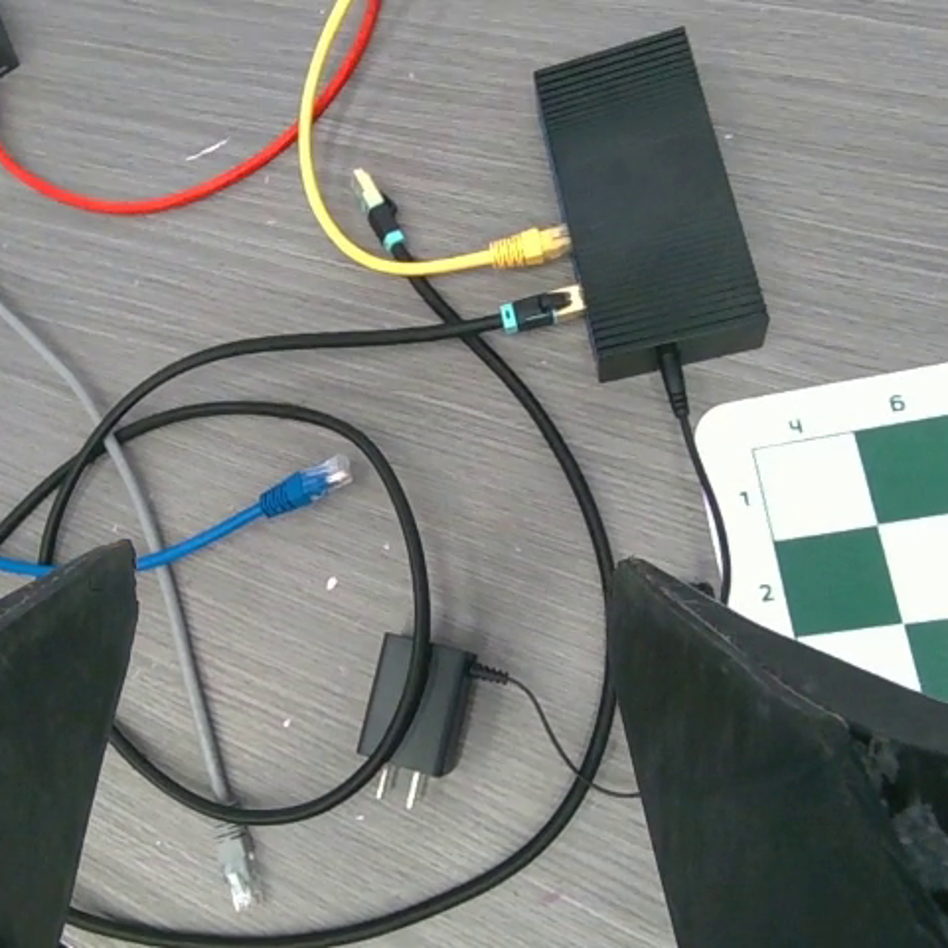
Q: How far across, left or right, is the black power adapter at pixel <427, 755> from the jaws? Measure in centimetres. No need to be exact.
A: Right by 2 centimetres
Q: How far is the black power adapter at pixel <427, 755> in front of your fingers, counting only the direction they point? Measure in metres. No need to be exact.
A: 0.04 metres
